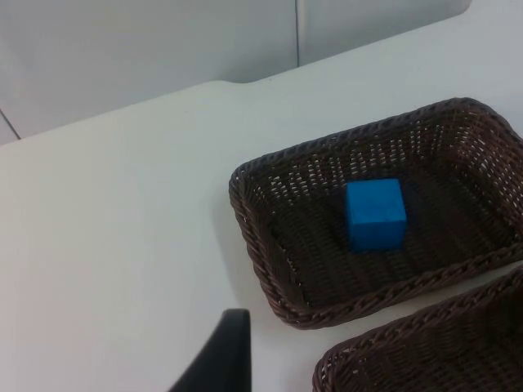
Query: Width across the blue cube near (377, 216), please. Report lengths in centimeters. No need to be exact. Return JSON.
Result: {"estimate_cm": 5}
